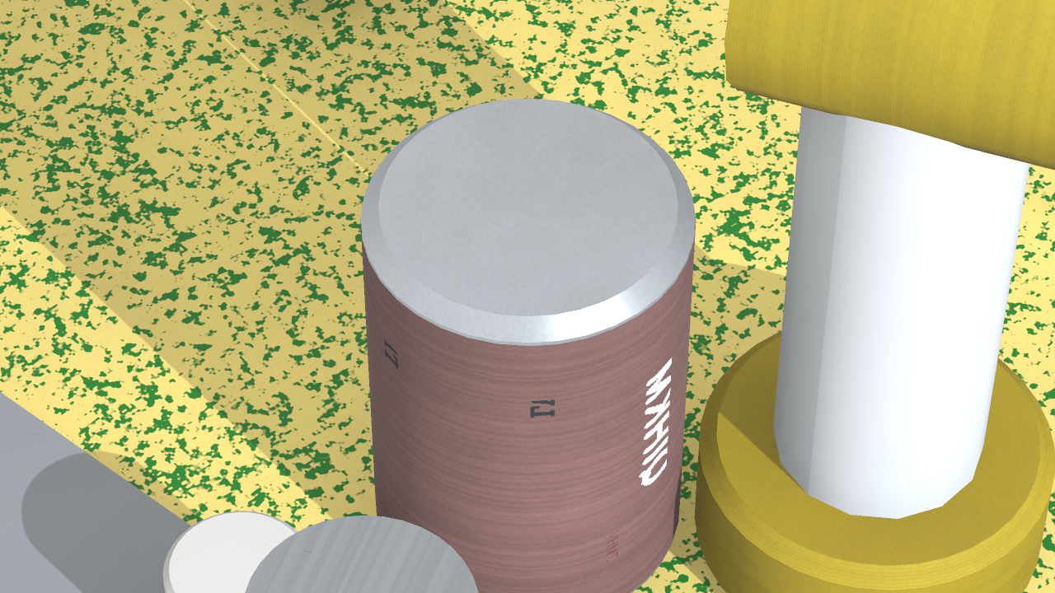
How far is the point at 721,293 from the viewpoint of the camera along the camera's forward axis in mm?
855

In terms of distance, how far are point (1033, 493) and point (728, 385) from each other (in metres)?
0.077

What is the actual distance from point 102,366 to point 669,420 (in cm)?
16.5

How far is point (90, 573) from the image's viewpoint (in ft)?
2.602

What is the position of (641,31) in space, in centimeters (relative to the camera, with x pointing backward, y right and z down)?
(-92.1, 3.2, -7.4)

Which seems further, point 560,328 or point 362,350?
point 362,350

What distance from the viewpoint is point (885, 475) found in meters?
0.751

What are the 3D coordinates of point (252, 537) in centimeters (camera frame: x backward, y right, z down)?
(-75.8, -6.3, 5.5)

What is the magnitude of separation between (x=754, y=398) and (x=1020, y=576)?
0.247ft

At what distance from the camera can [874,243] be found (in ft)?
2.280

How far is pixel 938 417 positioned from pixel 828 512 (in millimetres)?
40

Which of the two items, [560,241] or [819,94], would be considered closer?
[819,94]

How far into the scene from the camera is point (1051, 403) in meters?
0.831

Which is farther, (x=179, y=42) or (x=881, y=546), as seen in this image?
(x=179, y=42)

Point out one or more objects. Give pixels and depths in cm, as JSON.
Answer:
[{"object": "can", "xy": [531, 343], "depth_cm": 70.4}]

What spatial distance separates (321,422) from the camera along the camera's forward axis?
0.826 m

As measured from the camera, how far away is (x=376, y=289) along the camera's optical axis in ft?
2.369

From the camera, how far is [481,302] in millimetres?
706
